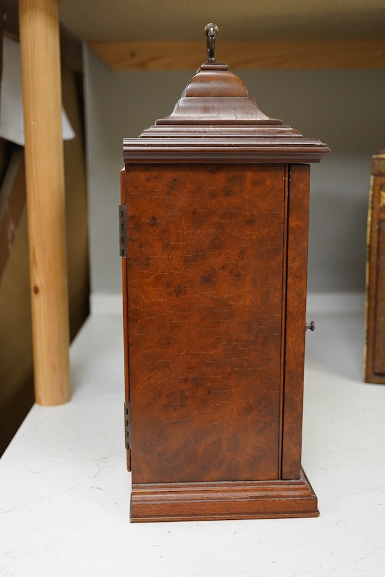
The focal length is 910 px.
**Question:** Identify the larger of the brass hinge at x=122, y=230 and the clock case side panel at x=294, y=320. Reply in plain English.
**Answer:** The clock case side panel, in real size.

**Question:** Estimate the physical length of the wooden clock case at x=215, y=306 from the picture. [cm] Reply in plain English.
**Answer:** around 34.2 cm

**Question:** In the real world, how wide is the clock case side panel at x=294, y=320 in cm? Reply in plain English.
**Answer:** roughly 1.4 cm

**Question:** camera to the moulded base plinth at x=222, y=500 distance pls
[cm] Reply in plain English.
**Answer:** Estimated at 69.7 cm.

